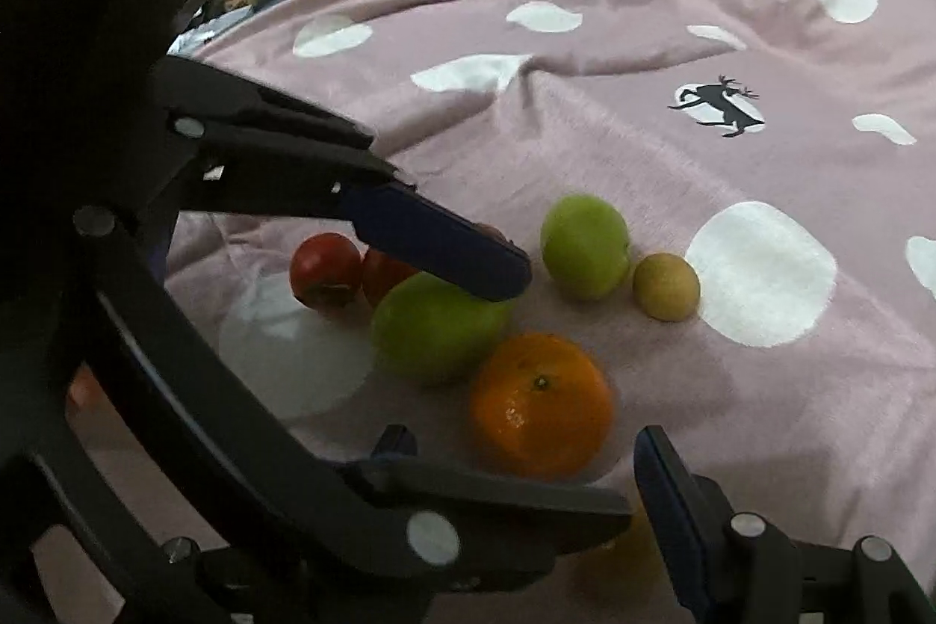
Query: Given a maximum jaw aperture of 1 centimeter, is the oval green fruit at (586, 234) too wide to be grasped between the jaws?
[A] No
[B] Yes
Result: B
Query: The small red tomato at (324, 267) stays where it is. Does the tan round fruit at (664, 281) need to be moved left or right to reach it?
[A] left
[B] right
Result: A
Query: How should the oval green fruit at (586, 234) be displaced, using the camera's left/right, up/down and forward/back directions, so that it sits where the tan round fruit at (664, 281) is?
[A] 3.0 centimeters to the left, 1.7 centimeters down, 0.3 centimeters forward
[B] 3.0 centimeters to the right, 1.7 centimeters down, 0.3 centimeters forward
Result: B
